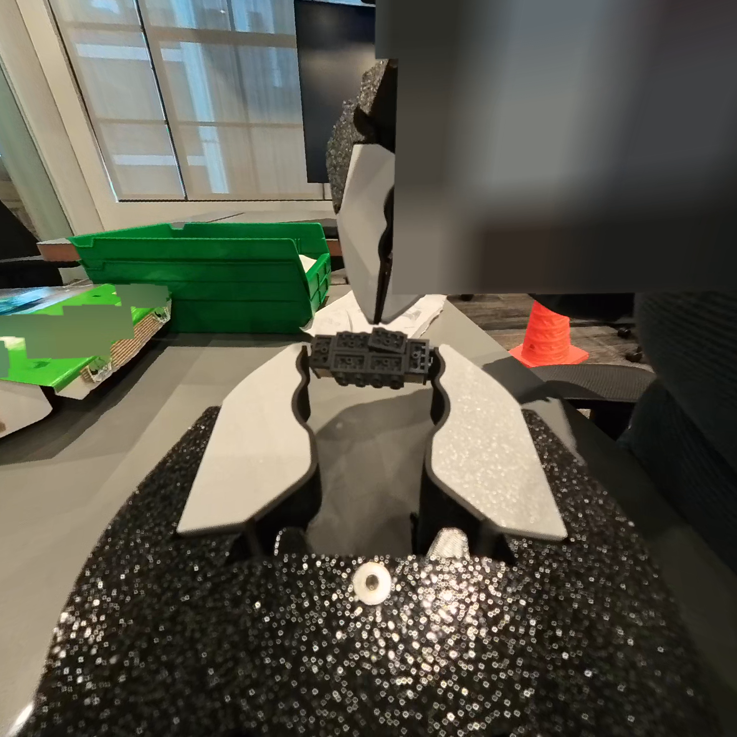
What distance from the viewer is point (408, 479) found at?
0.22 meters

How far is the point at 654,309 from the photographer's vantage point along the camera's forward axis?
0.20 m

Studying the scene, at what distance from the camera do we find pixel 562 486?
7.0cm

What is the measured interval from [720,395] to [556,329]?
5.157 ft

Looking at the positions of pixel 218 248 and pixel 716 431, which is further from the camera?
pixel 218 248

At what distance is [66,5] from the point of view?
8.774 feet

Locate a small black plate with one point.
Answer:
(385, 341)

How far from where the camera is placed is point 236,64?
299.8 centimetres

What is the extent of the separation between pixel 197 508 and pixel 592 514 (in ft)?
0.27

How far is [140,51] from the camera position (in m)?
2.87

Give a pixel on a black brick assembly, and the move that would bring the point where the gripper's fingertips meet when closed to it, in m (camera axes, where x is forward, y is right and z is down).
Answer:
(370, 359), offset (-0.011, 0.001, 0.005)

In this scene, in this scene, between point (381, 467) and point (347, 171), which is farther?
point (381, 467)

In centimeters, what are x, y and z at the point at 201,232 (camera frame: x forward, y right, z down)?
(55.3, -29.9, -24.4)

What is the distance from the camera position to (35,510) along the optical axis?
19.7cm

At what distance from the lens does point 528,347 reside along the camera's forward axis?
5.371 feet

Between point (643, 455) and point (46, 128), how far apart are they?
4661 millimetres

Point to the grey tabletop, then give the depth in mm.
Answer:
[191, 382], 332 mm

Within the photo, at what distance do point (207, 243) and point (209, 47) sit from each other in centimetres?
406.6

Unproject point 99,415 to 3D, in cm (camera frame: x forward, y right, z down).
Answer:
(28.2, -24.5, 4.3)
